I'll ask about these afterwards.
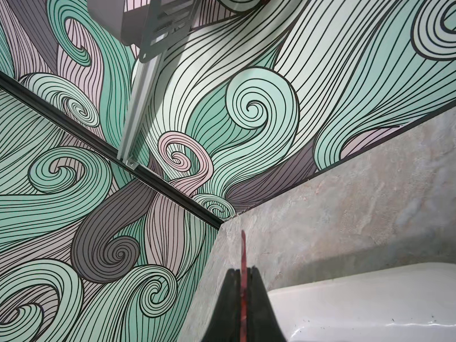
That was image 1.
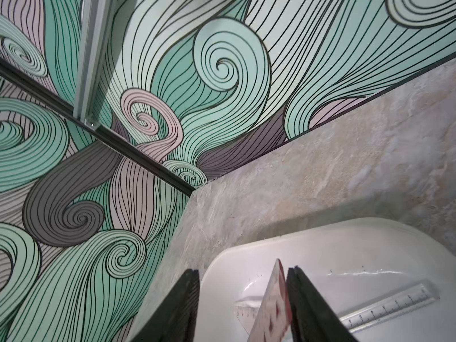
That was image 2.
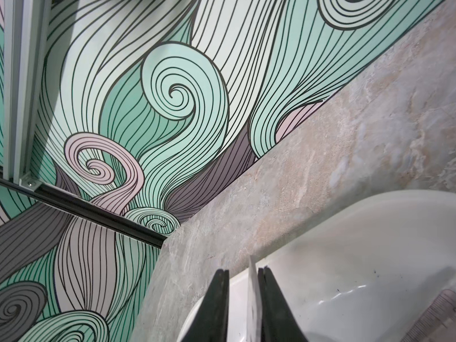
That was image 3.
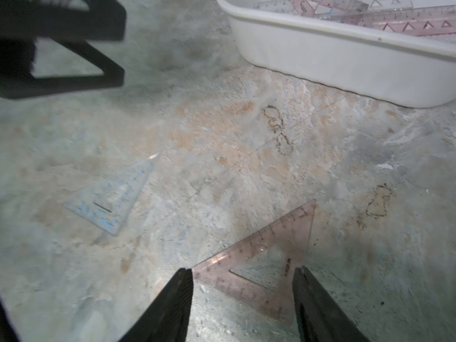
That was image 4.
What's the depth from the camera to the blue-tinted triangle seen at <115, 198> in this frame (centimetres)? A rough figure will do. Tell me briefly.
Roughly 20 cm from the viewpoint.

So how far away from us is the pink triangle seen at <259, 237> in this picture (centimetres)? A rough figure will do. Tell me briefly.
Roughly 15 cm.

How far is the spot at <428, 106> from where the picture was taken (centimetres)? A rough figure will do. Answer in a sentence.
That's 15 cm.

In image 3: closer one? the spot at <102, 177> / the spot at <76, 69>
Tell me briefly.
The spot at <76, 69>, by the look of it.

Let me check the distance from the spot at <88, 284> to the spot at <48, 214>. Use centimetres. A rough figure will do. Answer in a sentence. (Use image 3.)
I'd say 19 cm.

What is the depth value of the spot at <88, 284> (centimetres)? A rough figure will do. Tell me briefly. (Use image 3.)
Estimated at 50 cm.

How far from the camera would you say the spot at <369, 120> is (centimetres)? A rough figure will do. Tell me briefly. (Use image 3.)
About 20 cm.

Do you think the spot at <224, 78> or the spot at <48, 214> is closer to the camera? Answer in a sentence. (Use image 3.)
The spot at <224, 78> is nearer.

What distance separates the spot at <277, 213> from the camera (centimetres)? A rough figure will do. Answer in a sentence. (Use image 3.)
Its depth is about 24 cm.

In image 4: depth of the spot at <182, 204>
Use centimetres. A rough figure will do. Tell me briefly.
18 cm or so.

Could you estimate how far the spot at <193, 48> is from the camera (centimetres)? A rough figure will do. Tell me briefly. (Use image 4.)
25 cm.

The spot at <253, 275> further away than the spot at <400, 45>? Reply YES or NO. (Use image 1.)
NO

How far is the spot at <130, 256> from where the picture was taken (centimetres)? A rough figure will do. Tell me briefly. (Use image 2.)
About 58 cm.

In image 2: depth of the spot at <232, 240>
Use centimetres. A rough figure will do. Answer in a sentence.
That's 34 cm.

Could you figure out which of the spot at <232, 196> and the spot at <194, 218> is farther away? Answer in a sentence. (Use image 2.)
The spot at <194, 218> is deeper.

